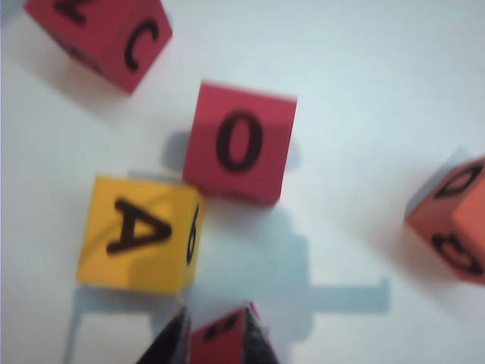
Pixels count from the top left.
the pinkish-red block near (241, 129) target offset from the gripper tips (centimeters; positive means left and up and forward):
[-0.4, 1.3, 10.0]
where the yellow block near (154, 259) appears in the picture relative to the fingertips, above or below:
above
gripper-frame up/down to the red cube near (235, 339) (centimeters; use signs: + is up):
-6.5
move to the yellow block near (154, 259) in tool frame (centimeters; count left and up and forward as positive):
[3.7, -3.7, 5.8]
